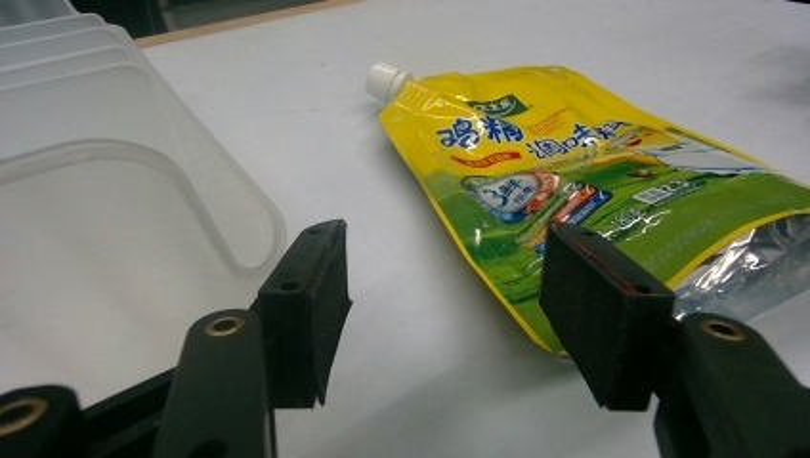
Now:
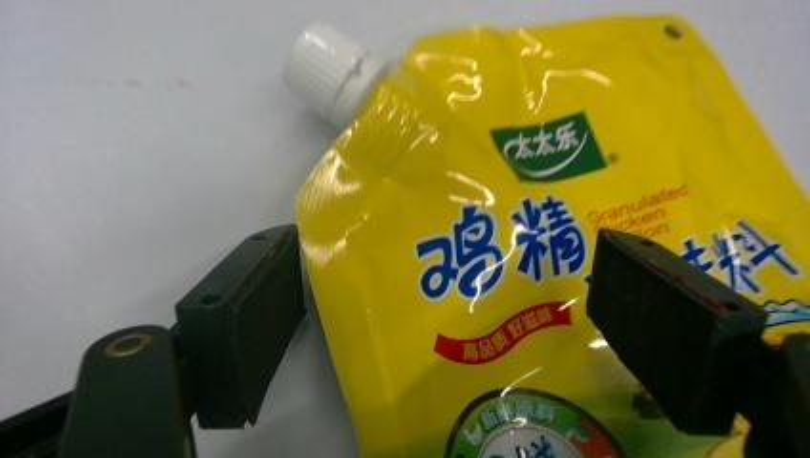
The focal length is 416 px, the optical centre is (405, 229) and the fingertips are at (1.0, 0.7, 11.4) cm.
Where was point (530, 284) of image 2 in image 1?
[495, 144]
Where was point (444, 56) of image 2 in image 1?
[437, 80]
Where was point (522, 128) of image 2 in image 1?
[482, 102]
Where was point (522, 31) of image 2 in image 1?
[475, 73]
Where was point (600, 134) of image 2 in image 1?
[522, 99]
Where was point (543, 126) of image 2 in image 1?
[492, 101]
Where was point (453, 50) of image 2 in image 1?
[442, 79]
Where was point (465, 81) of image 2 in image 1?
[449, 87]
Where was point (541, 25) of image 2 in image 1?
[485, 71]
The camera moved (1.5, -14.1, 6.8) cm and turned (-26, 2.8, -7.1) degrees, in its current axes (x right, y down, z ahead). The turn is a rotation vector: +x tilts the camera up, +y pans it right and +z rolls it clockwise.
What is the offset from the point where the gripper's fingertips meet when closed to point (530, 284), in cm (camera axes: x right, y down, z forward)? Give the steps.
Match in image 1: (495, 144)
Lens distortion: small
With the camera's turn undone = (495, 144) rotated by (26, -2.8, 7.1) degrees = (517, -73)
Parallax in y = -73 - 284 = -357 px
Pixels from centre = -73 - 229 = -302 px
Depth = (focal length × move down - pixels from centre × move ahead) / parallax = (416 × (-14.1) - (-302) × 6.8) / (-357) = (-5865.6 - (-2053.6)) / (-357) = -3812 / (-357) = 10.7 cm
Right of the camera = (x - centre x) × depth / focal length = (530 - 405) × 10.7 / 416 = 3.2 cm
Down from the camera = (y - centre y) × depth / focal length = (284 - 229) × 10.7 / 416 = 1.4 cm
Offset = (right, down, depth) - fingertips = (3.2, 1.4, 10.7) - (1.0, 0.7, 11.4) = (2.2, 0.7, -0.7) cm
Is that point where the fingertips would close? maybe
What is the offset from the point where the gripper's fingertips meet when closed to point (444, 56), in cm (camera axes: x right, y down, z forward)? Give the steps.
Match in image 1: (437, 80)
Lens distortion: small
With the camera's turn undone = (437, 80) rotated by (26, -2.8, 7.1) degrees = (463, -189)
Parallax in y = -189 - 56 = -245 px
Pixels from centre = -189 - 229 = -418 px
Depth = (focal length × move down - pixels from centre × move ahead) / parallax = (416 × (-14.1) - (-418) × 6.8) / (-245) = (-5865.6 - (-2842.4)) / (-245) = -3023.2 / (-245) = 12.3 cm
Right of the camera = (x - centre x) × depth / focal length = (444 - 405) × 12.3 / 416 = 1.2 cm
Down from the camera = (y - centre y) × depth / focal length = (56 - 229) × 12.3 / 416 = -5.1 cm
Offset = (right, down, depth) - fingertips = (1.2, -5.1, 12.3) - (1.0, 0.7, 11.4) = (0.2, -5.8, 0.9) cm
Is that point where the fingertips would close? no
